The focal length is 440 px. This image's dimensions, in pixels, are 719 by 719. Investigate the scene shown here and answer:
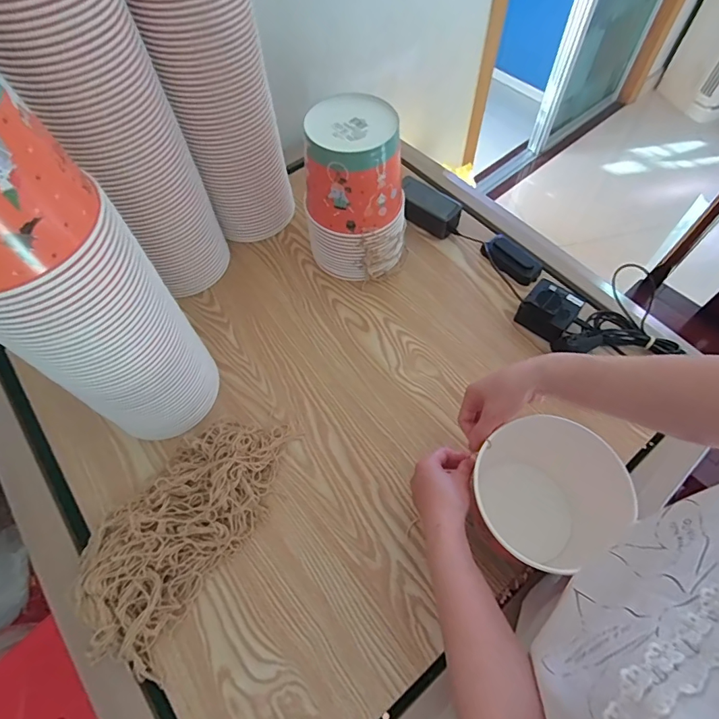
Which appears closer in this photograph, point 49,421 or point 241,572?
point 241,572

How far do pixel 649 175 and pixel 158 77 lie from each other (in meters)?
2.13

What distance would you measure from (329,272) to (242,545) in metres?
0.46

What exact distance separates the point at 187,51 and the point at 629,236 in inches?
79.08

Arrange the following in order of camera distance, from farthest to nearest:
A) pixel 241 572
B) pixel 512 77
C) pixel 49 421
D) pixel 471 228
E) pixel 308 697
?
pixel 512 77 > pixel 471 228 > pixel 49 421 > pixel 241 572 > pixel 308 697

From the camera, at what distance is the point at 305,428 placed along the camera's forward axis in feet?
2.12

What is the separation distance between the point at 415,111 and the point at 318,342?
1.06 meters

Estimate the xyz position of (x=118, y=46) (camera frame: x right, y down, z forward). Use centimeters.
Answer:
(-27.5, -35.7, 50.8)

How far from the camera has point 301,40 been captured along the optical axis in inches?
47.71

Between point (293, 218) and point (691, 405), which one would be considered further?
point (293, 218)

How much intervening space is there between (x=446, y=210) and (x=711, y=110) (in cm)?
214.2

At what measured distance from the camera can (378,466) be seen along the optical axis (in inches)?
24.38

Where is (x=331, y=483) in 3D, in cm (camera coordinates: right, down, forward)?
(-3.8, 17.1, 61.0)

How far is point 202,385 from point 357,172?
1.184 ft

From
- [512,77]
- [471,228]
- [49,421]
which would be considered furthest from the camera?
[512,77]

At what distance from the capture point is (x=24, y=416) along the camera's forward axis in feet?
2.21

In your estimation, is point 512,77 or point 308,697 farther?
point 512,77

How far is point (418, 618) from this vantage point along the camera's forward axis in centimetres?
53.0

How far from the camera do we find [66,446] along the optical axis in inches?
25.69

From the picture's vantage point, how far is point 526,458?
0.60 m

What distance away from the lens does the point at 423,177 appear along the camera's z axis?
911 mm

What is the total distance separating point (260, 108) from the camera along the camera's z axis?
2.206ft

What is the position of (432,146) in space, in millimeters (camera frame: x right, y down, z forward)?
(245, -712, 1487)
